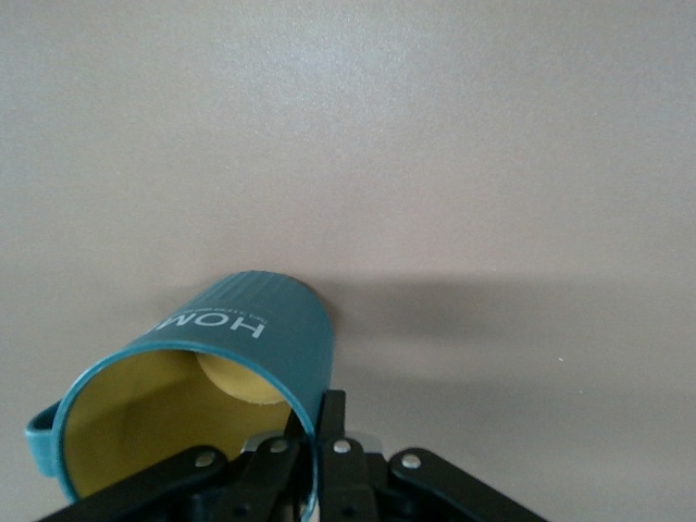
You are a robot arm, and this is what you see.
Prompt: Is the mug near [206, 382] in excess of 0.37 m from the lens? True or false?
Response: False.

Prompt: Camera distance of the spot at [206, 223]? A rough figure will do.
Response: Approximately 0.22 m.

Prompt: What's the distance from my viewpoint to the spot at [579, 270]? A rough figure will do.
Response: Approximately 0.21 m.

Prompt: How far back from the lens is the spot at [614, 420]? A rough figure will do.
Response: Approximately 0.22 m.

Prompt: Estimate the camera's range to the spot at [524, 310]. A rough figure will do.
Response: Approximately 0.21 m.

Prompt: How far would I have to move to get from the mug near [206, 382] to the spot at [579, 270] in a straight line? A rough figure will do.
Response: Approximately 0.19 m.

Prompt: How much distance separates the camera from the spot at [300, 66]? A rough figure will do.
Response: Approximately 0.20 m.

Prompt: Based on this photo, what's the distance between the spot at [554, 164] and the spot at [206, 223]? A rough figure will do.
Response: Approximately 0.17 m.

